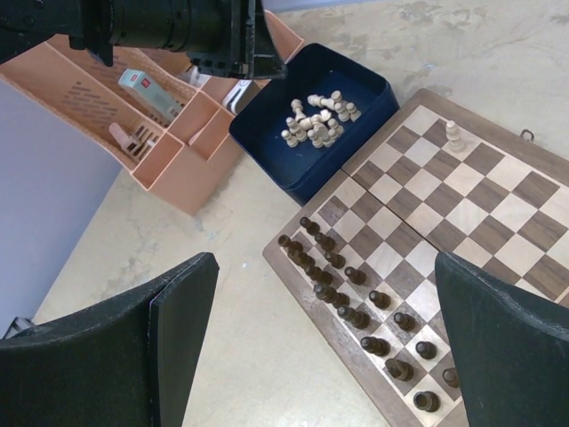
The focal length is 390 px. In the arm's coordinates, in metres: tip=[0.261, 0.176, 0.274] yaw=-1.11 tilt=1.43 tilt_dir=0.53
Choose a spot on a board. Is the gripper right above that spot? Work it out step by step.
Board: at (478, 205)
Going straight down, the gripper lands at: (458, 363)
Gap right in the image ≈ 0.050 m
Gap up in the image ≈ 0.141 m
Image right, in the arm's axes = (cos(yaw), sin(yaw)) = (cos(-1.11), sin(-1.11)) = (0.445, -0.896)
Image up, in the arm's axes = (-sin(yaw), cos(yaw)) = (0.896, 0.445)
Move = gap right * image right + gap up * image up = 0.050 * (0.445, -0.896) + 0.141 * (0.896, 0.445) = (0.149, 0.018) m
Target = tip + move = (0.261, 0.176) + (0.149, 0.018) = (0.410, 0.194) m
Length of the move = sqrt(0.149^2 + 0.018^2) = 0.150 m
Lined up (within 0.02 m)? 0.150 >= 0.02, so no
